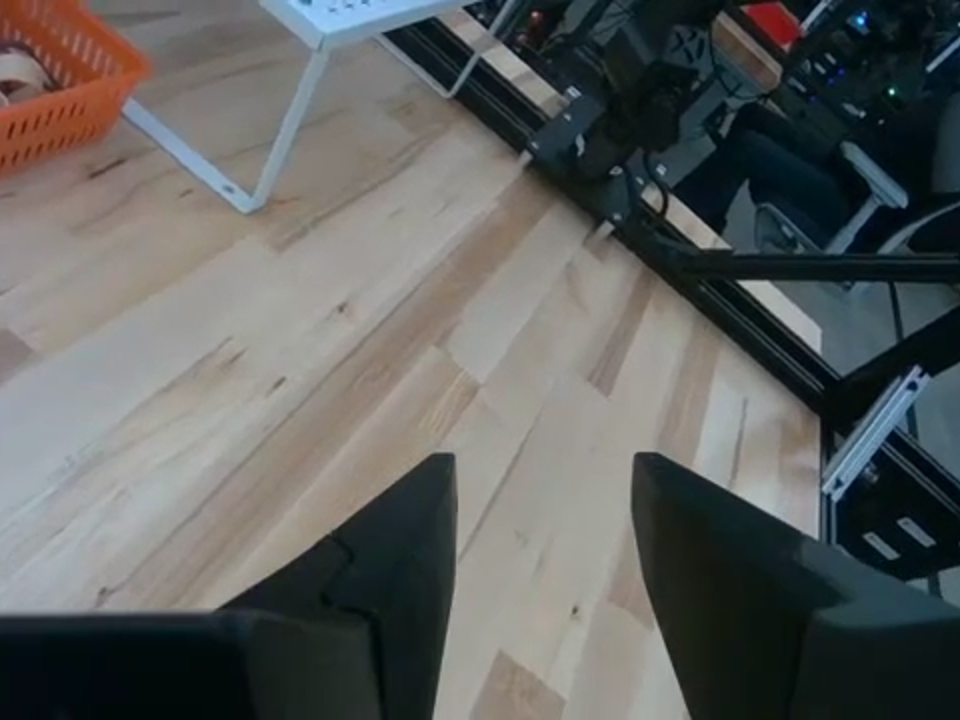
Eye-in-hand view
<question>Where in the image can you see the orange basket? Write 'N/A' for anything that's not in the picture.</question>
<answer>(1,123)</answer>
